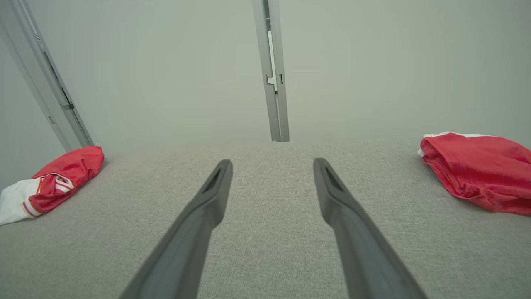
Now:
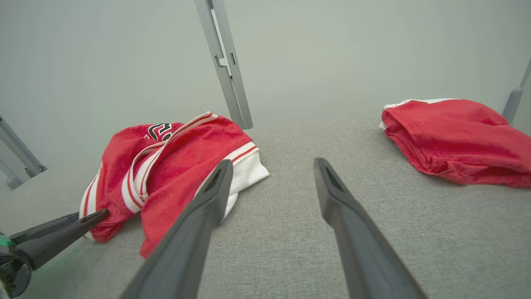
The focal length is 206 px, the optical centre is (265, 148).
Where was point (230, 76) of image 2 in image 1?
[276, 92]
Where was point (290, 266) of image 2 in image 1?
[333, 254]
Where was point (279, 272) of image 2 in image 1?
[324, 257]
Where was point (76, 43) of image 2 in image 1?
[149, 52]
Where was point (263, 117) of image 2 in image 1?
[300, 133]
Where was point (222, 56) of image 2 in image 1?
[271, 76]
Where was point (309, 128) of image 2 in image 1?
[349, 147]
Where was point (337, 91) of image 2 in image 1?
[374, 117]
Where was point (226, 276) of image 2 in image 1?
[279, 253]
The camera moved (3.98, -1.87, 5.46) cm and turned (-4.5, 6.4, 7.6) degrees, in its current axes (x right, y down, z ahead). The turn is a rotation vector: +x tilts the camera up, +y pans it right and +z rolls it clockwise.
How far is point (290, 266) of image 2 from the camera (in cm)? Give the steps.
Same point in image 1: (333, 254)
Lens distortion: small
Without the rotation = (333, 254) rotated by (4.5, -6.4, -7.6) degrees = (318, 224)
Shift in y = 224 - 266 = -42 px
Pixels from centre = 224 - 148 = 76 px
Depth = (focal length · move down - pixels from centre · move ahead) / shift = (206 · (-1.87) - 76 · 5.46) / (-42) = (-385.22 - 414.96) / (-42) = -800.18 / (-42) = 19.1 cm
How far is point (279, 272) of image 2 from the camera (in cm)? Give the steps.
Same point in image 1: (324, 257)
Lens distortion: small
Without the rotation = (324, 257) rotated by (4.5, -6.4, -7.6) degrees = (310, 228)
Shift in y = 228 - 272 = -44 px
Pixels from centre = 228 - 148 = 80 px
Depth = (focal length · move down - pixels from centre · move ahead) / shift = (206 · (-1.87) - 80 · 5.46) / (-44) = (-385.22 - 436.8) / (-44) = -822.02 / (-44) = 18.7 cm
